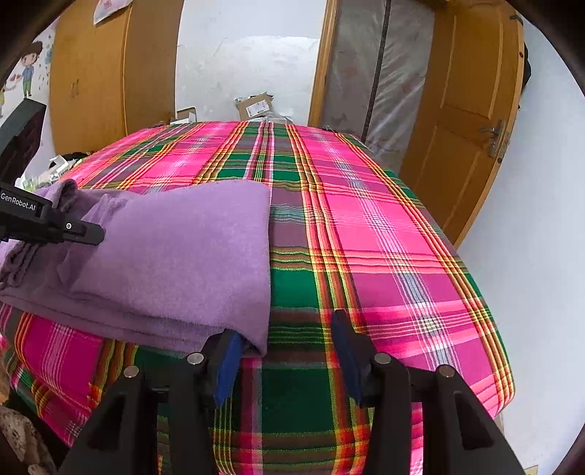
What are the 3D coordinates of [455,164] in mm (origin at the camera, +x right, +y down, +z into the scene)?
(884, -496, 886)

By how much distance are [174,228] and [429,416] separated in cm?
17.4

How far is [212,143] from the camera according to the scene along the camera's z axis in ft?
1.339

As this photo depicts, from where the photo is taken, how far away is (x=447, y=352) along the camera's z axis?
12.5 centimetres

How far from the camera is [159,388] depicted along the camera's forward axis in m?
0.061

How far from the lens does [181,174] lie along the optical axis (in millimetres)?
286

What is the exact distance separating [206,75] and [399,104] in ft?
4.747

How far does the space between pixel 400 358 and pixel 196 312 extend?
0.129m

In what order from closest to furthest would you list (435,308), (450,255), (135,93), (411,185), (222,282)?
1. (222,282)
2. (435,308)
3. (450,255)
4. (135,93)
5. (411,185)

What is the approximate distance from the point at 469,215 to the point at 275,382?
1102mm

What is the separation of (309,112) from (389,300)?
57.06 inches

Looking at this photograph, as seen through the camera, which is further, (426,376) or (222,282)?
(222,282)

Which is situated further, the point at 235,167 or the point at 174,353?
the point at 235,167

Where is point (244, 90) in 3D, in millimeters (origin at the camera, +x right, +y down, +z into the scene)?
(-303, -1085, 1142)

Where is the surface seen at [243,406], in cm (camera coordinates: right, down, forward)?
(-2.4, 7.8, 9.6)

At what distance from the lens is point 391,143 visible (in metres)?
1.557

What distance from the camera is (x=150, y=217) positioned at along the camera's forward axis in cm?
14.6

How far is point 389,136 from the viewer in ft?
4.990

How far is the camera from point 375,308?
15.3 cm

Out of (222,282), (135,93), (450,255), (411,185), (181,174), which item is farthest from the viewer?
(411,185)

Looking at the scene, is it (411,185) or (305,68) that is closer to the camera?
(305,68)

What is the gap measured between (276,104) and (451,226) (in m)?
1.267

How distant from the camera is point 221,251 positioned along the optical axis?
0.453 feet
